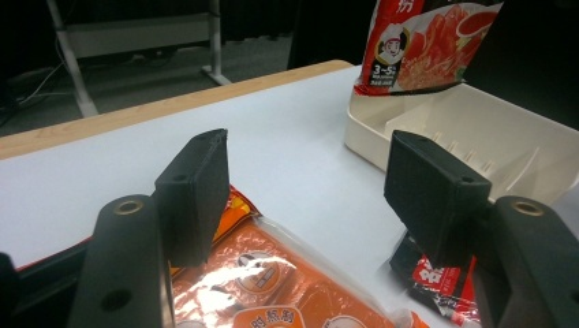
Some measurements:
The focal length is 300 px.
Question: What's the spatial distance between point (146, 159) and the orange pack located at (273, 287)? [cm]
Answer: About 21cm apart.

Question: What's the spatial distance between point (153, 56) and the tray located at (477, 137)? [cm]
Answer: About 210cm apart.

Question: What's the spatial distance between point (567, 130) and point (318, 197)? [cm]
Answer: About 28cm apart.

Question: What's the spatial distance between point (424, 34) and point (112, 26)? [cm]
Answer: About 157cm apart.

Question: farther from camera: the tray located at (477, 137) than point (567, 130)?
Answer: yes

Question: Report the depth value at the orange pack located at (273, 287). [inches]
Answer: Roughly 9in from the viewpoint.

